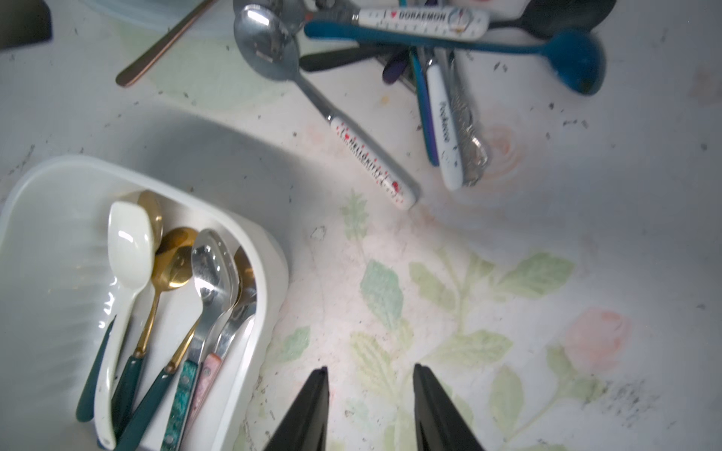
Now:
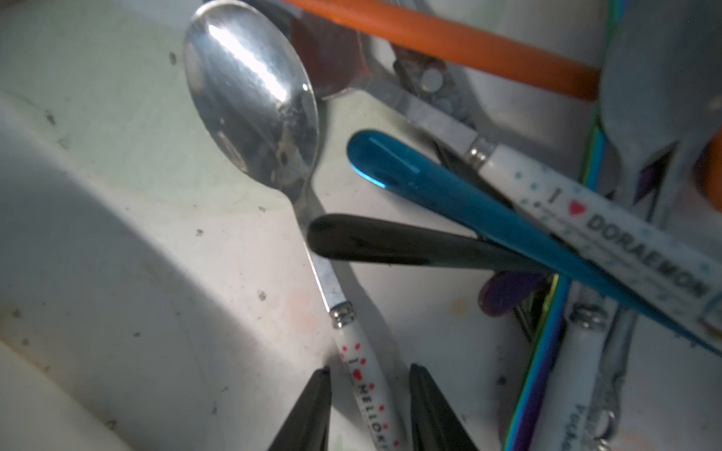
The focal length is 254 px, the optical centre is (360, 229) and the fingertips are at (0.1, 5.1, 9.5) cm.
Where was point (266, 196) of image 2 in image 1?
[282, 87]
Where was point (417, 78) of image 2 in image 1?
[325, 3]
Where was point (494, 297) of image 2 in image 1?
[387, 74]
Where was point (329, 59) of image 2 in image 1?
[291, 16]
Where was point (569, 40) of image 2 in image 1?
out of view
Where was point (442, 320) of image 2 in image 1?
[380, 109]
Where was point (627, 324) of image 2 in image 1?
[445, 56]
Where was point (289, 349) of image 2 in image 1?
[314, 154]
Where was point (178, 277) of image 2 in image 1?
[255, 142]
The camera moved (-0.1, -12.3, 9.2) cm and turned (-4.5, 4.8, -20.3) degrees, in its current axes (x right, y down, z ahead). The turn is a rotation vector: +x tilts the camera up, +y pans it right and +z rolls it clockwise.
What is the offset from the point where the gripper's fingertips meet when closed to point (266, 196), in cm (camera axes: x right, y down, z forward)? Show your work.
In image 1: (282, 87)
Lens distortion: small, but non-square pixels can throw off triangulation
Estimated depth ≈ 9.0 cm
Right of the camera = (x - centre x) × depth / focal length = (266 - 360) × 9.0 / 254 = -3.3 cm
Down from the camera = (y - centre y) × depth / focal length = (196 - 229) × 9.0 / 254 = -1.2 cm
Offset = (right, down, depth) - fingertips = (-3.3, -1.2, 9.0) - (0.1, 5.1, 9.5) = (-3.4, -6.3, -0.5) cm
Between the fingers? no
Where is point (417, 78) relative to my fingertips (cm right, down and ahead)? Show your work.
In image 1: (325, 3)
Lens distortion: small, but non-square pixels can throw off triangulation
Estimated depth ≈ 7.6 cm
Right of the camera ≈ 1.7 cm
Down from the camera ≈ -4.2 cm
Offset = (right, down, depth) - fingertips = (1.7, -4.2, 7.6) - (0.1, 5.1, 9.5) = (1.6, -9.3, -1.9) cm
Between the fingers? no
